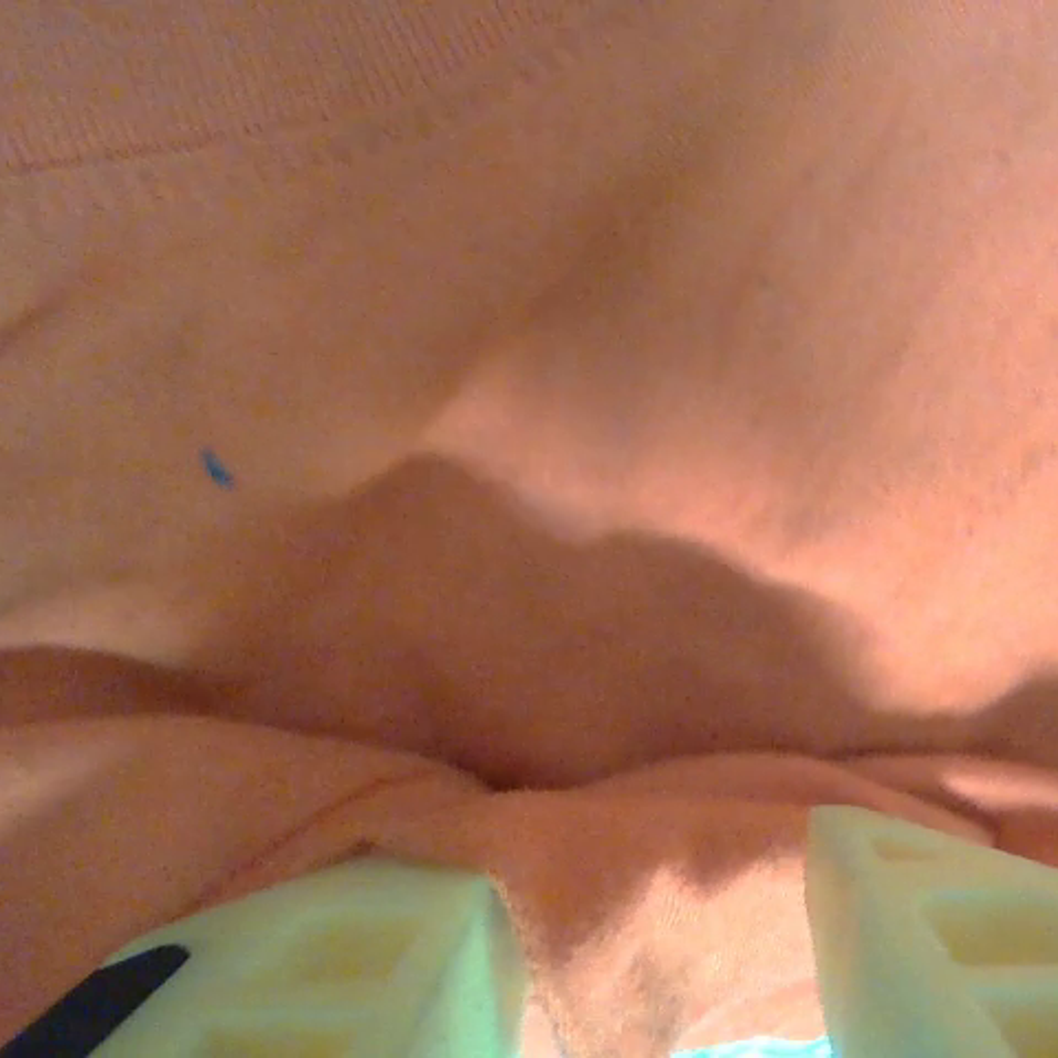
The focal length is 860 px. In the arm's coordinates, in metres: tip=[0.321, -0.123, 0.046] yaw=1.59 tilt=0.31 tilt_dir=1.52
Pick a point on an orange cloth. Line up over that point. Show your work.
Orange cloth: at (600, 435)
Spot straight below the gripper: (653, 802)
Error right in the image: about 0.002 m
Error up in the image: about 0.036 m
Image right, in the arm's axes = (cos(yaw), sin(yaw)) = (cos(1.59), sin(1.59)) = (-0.019, 1.000)
Image up, in the arm's axes = (-sin(yaw), cos(yaw)) = (-1.000, -0.019)
Move = error right * image right + error up * image up = 0.002 * (-0.019, 1.000) + 0.036 * (-1.000, -0.019) = (-0.036, 0.001) m
Target = tip + move = (0.321, -0.123) + (-0.036, 0.001) = (0.285, -0.122) m
Distance to move = sqrt((-0.036)^2 + 0.001^2) = 0.036 m
Lined up to begin with (within 0.02 m)? 0.036 >= 0.02, so no
